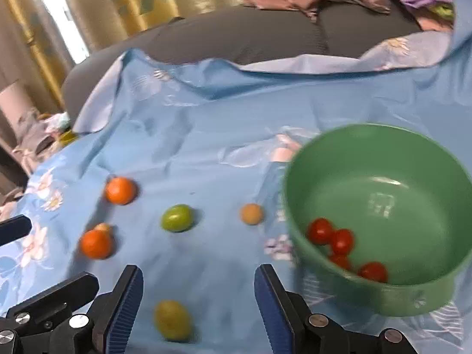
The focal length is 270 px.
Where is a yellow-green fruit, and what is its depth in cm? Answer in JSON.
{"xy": [172, 317], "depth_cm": 22.5}
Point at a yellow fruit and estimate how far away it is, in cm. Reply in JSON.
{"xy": [251, 212], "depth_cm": 30.2}
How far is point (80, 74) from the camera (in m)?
0.677
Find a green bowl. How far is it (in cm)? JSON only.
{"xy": [390, 185], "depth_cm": 25.9}
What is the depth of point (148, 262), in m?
0.322
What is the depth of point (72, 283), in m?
0.118
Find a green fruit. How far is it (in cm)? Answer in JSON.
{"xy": [177, 218], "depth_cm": 32.7}
